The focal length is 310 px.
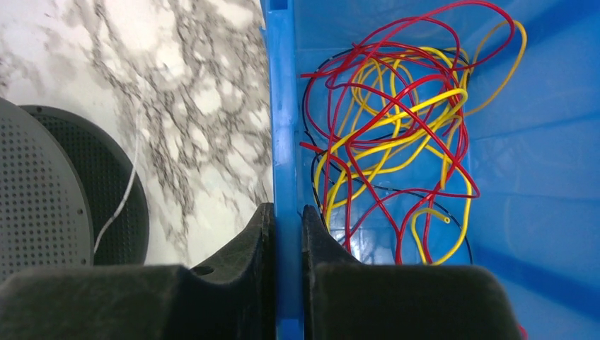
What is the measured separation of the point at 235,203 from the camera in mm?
244

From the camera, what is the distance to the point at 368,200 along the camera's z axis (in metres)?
0.229

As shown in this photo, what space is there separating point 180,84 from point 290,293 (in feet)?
0.655

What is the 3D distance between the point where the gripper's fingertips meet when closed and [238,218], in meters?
0.107

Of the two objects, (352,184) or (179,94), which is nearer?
(352,184)

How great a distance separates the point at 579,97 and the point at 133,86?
0.948 ft

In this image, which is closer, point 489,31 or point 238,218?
point 489,31

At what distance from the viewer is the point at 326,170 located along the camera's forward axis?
0.712 feet

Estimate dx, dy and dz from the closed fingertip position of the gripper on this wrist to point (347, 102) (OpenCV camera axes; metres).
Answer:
(0.039, -0.070, 0.078)

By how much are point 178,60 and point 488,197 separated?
251 millimetres

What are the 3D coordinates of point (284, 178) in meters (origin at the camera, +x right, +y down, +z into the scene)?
(-0.007, 0.003, 0.119)

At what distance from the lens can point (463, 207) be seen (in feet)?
0.735

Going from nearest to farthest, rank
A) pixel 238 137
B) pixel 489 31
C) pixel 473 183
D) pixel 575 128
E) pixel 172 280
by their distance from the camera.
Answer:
pixel 172 280, pixel 575 128, pixel 489 31, pixel 473 183, pixel 238 137

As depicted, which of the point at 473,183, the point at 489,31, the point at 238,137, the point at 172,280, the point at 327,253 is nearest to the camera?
the point at 172,280

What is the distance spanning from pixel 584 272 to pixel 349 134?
0.472 ft

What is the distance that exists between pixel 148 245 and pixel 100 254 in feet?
0.111

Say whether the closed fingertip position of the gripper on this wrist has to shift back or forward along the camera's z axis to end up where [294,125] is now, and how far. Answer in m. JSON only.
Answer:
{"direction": "back", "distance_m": 0.028}

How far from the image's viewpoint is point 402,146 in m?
0.228

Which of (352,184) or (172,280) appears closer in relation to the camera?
(172,280)

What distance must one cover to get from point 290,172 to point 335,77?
5.09 inches

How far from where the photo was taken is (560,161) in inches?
5.95

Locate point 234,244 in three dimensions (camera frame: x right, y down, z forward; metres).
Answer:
(-0.021, 0.022, 0.094)

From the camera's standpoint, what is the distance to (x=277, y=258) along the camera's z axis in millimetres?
113

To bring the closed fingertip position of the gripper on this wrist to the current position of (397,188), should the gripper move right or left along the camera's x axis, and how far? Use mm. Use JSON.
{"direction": "right", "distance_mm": 77}

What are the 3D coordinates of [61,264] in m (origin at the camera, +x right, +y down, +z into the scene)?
(-0.146, 0.056, 0.184)

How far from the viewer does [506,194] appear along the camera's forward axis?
0.606 feet

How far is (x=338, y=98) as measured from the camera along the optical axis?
0.745 ft
